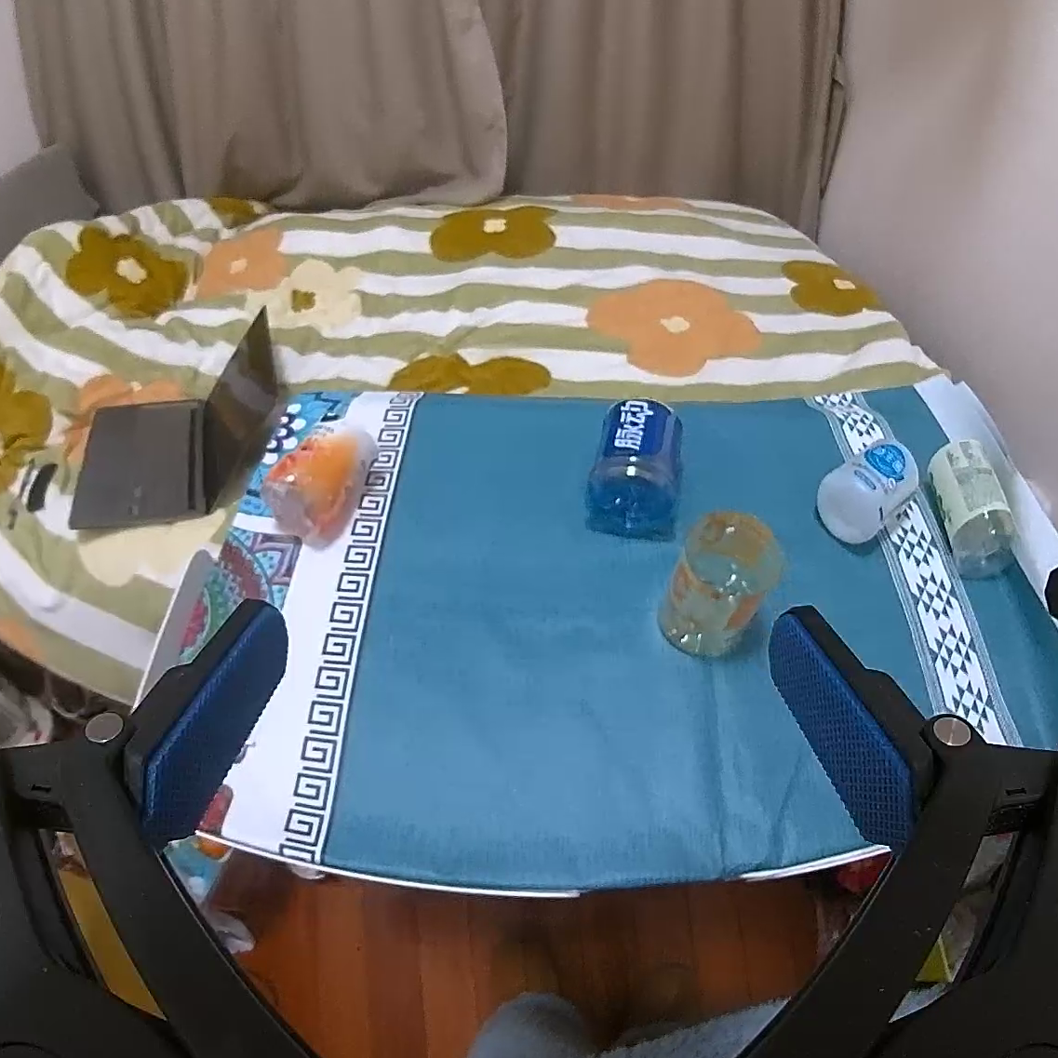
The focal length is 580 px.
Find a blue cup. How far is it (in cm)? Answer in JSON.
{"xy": [632, 469], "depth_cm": 37.6}
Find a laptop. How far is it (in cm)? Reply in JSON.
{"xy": [181, 455], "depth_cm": 73.5}
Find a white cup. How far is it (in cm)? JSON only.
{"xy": [864, 492], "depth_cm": 36.2}
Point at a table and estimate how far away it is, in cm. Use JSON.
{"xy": [535, 711], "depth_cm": 31.7}
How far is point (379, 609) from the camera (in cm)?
36.8
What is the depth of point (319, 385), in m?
0.832
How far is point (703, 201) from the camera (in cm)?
137.1
